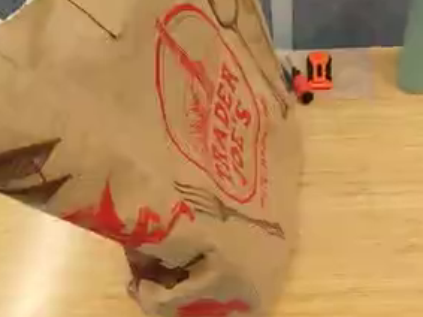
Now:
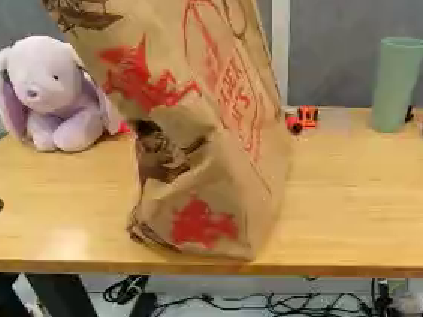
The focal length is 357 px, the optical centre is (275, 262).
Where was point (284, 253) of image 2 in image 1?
[298, 310]
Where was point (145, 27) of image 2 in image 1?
[106, 169]
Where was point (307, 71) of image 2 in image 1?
[316, 0]
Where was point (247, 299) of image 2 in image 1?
hidden
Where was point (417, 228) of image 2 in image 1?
out of view
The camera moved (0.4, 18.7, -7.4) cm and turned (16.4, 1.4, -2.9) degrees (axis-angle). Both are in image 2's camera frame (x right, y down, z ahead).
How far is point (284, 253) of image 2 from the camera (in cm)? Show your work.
In image 1: (298, 310)
Lens distortion: small
Without the rotation = (298, 310) rotated by (-16.4, -1.4, 2.9) degrees = (285, 422)
Disparity in y = 422 - 253 = 169 px
Pixels from centre = 422 - 262 = 160 px
Depth = (focal length × move down - pixels from centre × move ahead) / disparity = (357 × 18.7 - 160 × (-7.4)) / 169 = (6675.9 - (-1184)) / 169 = 7859.9 / 169 = 46.5 cm
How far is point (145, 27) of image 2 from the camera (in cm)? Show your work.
In image 1: (106, 169)
Lens distortion: small
Without the rotation = (106, 169) rotated by (-16.4, -1.4, 2.9) degrees = (104, 264)
Disparity in y = 264 - 27 = 237 px
Pixels from centre = 264 - 262 = 2 px
Depth = (focal length × move down - pixels from centre × move ahead) / disparity = (357 × 18.7 - 2 × (-7.4)) / 237 = (6675.9 - (-14.8)) / 237 = 6690.7 / 237 = 28.2 cm
